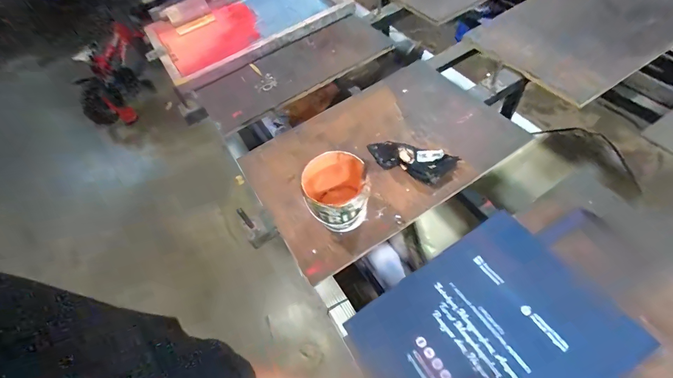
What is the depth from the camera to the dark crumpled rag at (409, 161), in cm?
73.0
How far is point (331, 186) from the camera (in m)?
0.587
